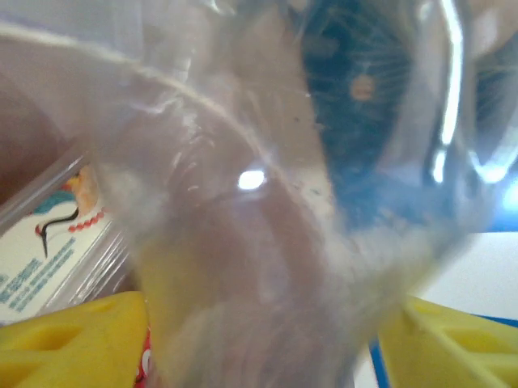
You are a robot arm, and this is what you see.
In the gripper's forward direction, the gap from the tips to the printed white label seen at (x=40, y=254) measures 3.3 centimetres.
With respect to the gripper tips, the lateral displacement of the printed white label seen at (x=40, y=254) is 9.0 centimetres left.
